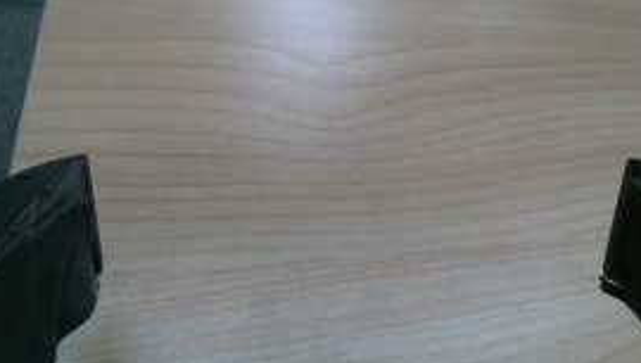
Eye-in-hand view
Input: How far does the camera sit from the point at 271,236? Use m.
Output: 0.130 m
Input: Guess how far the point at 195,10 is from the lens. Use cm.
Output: 17.9 cm
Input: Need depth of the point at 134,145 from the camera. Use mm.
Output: 138 mm
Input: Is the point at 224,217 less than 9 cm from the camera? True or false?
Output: false
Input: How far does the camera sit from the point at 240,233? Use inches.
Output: 5.1 in
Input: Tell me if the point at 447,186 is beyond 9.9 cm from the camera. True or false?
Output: true
